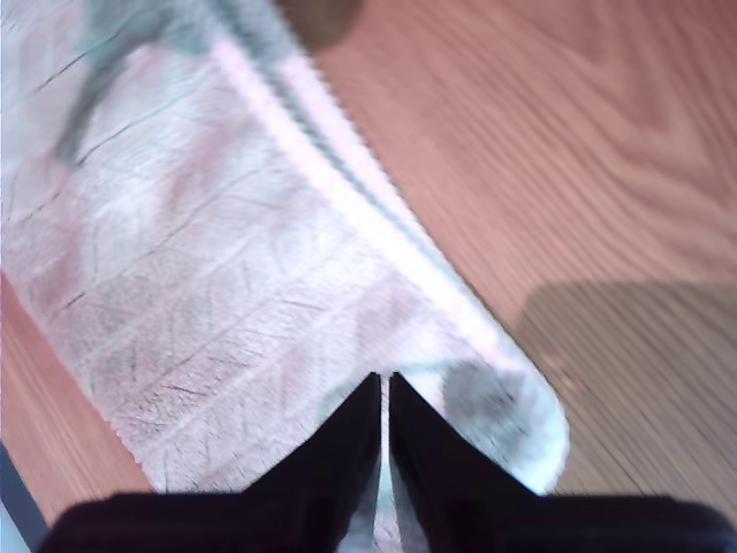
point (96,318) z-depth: 0.21 meters.
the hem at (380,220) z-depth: 0.19 meters.
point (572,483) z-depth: 0.19 meters.
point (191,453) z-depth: 0.20 meters.
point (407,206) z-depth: 0.20 meters.
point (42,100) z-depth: 0.21 meters.
